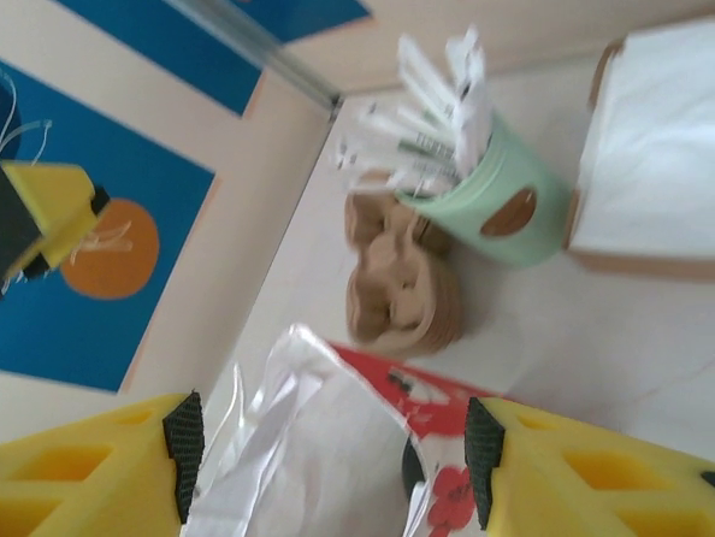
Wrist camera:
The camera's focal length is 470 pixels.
- Relative to the photo, should the paper bag at pixel column 309, row 467 be pushed down or up so it arrives at the pale green cup?
- up
- Could you check whether the gripper is right or left of the paper bag at pixel column 309, row 467 in this image?
- right
- Against the pale green cup, is the paper bag at pixel column 309, row 467 positioned right or left in this shot?
- left
